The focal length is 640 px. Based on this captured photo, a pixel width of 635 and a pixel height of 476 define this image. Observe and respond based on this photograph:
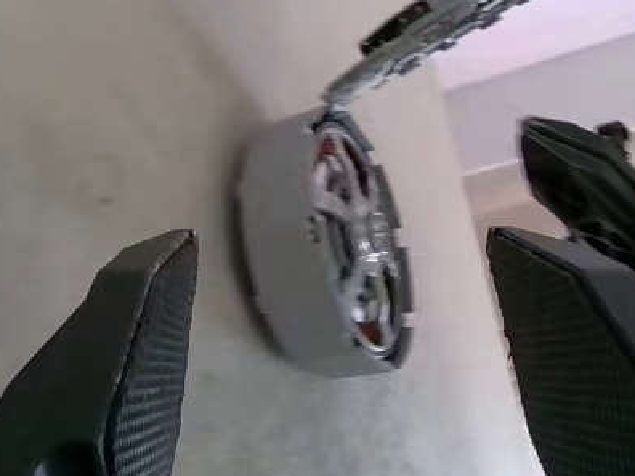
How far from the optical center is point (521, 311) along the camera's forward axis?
95mm

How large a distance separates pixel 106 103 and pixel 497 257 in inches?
3.66

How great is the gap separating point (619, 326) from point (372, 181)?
173 mm

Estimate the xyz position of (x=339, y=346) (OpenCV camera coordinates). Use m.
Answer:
(0.006, 0.033, 0.197)

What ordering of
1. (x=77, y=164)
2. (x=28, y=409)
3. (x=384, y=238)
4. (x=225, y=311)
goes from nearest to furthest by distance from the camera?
(x=28, y=409)
(x=77, y=164)
(x=225, y=311)
(x=384, y=238)

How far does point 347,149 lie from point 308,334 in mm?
69

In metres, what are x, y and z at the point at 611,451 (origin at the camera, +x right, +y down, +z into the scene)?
(0.031, 0.023, 0.071)

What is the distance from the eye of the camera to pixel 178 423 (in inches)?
3.46

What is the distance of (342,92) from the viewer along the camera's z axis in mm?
219

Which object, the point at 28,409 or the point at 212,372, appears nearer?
the point at 28,409

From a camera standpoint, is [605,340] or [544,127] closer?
[605,340]

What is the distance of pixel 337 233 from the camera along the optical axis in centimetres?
20.2

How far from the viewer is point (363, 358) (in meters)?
0.20

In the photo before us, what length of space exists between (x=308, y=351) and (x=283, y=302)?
0.068 ft

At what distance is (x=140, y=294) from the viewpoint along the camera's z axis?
0.07m

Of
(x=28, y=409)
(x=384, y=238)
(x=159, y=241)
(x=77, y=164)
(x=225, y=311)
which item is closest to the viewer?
(x=28, y=409)

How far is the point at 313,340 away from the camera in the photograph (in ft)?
0.64

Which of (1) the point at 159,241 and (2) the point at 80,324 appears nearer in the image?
(2) the point at 80,324

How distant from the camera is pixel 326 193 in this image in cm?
20.1

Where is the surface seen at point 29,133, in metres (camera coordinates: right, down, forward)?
(-0.056, -0.020, 0.117)

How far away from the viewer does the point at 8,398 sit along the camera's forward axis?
6.4 centimetres

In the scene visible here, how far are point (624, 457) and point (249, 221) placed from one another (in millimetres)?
134

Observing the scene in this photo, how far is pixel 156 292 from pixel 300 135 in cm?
12.9
